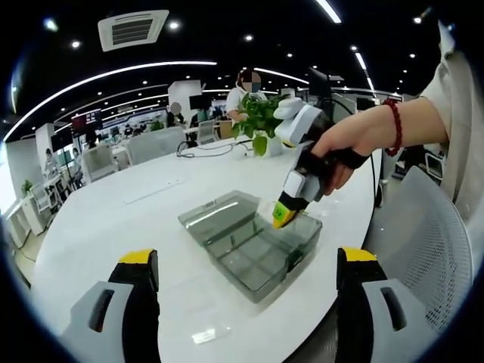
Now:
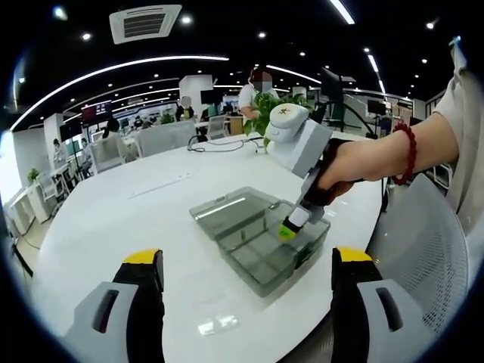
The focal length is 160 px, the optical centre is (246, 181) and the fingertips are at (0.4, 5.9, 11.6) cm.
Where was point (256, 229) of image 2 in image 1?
[246, 233]
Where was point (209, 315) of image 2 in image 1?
[202, 323]
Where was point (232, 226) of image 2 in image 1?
[221, 231]
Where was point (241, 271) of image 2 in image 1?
[231, 277]
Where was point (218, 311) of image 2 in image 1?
[210, 319]
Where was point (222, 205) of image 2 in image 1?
[212, 211]
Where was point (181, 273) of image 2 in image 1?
[172, 280]
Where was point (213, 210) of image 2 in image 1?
[203, 217]
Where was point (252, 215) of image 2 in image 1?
[241, 219]
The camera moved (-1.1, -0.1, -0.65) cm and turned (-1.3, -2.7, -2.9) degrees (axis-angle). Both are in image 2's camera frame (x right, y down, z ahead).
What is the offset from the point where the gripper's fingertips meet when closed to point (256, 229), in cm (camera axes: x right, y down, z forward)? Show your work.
Same point in image 1: (246, 233)
Lens distortion: small
With the camera's turn undone = (246, 233) rotated by (1.3, 2.7, 2.9) degrees = (251, 229)
Disparity in x = 251 - 256 = -5 px, too small to triangulate
Depth by eye ≈ 29.2 cm
Right of the camera ≈ 2.0 cm
Down from the camera ≈ 9.1 cm
From the fingertips = (right, down, depth) - fingertips = (2.0, 9.1, 29.2) - (0.4, 5.9, 11.6) = (1.6, 3.2, 17.6) cm
Would the fingertips close on that exact spot? no
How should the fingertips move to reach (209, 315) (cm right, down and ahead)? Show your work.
Same point in image 1: (202, 323)
Lens distortion: too large to triangulate
Depth by eye ≈ 15.1 cm
Right of the camera ≈ -4.8 cm
Down from the camera ≈ 17.7 cm
From the fingertips = (right, down, depth) - fingertips = (-4.8, 17.7, 15.1) - (0.4, 5.9, 11.6) = (-5.2, 11.8, 3.5) cm
Would the fingertips close on that exact spot? no
